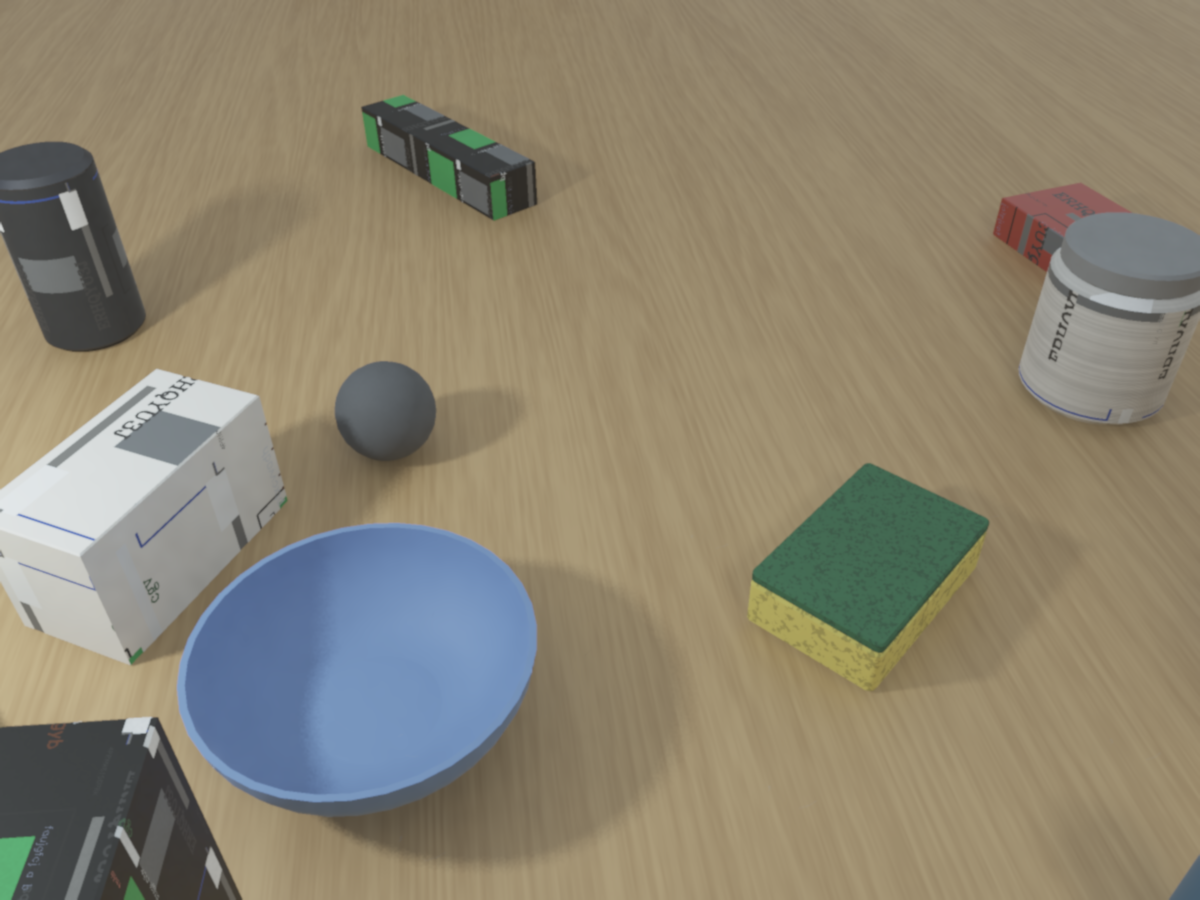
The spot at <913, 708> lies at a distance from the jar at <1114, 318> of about 10.2 inches.
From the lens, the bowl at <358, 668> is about 18.7 inches away.
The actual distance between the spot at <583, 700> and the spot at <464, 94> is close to 30.0 inches.
